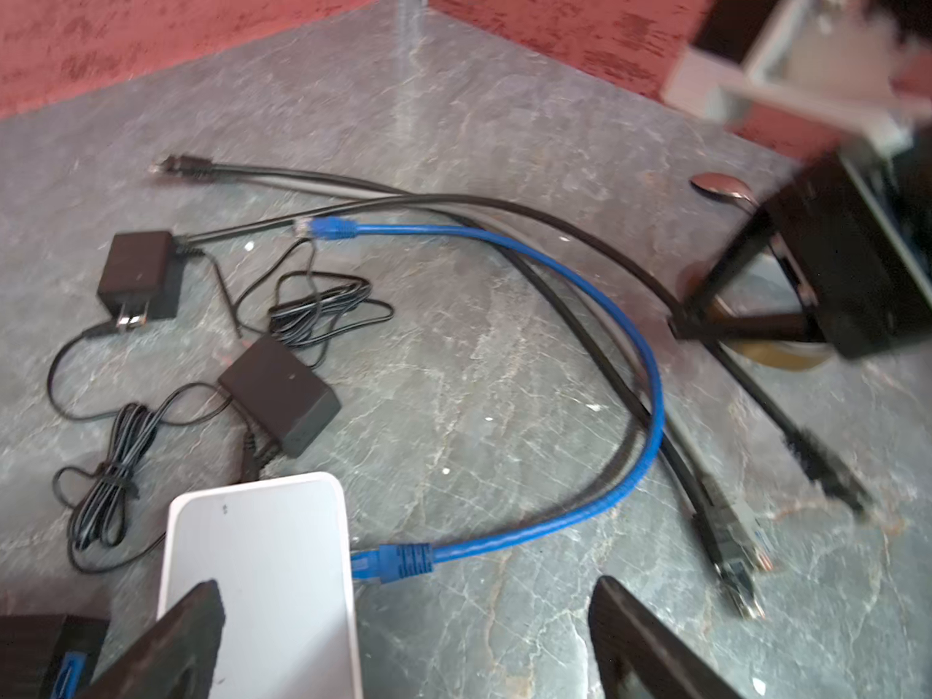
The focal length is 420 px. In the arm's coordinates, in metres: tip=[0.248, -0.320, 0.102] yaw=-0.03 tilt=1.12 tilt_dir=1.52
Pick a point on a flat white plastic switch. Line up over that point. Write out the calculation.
Flat white plastic switch: pixel (266, 574)
Spot straight below the gripper: (391, 649)
Gap right in the picture ≈ -0.049 m
Gap up in the picture ≈ 0.021 m
Picture right, in the arm's axes = (cos(yaw), sin(yaw)) = (cos(-0.03), sin(-0.03)) = (1.000, -0.030)
Picture up, in the arm's axes = (-sin(yaw), cos(yaw)) = (0.030, 1.000)
Move = gap right · picture right + gap up · picture up = -0.049 · (1.000, -0.030) + 0.021 · (0.030, 1.000) = (-0.048, 0.022) m
New position = tip + move = (0.248, -0.320) + (-0.048, 0.022) = (0.200, -0.298) m
Distance to move = √((-0.048)² + 0.022²) = 0.053 m
Lined up already (within 0.02 m)? 0.053 ≥ 0.02, so no
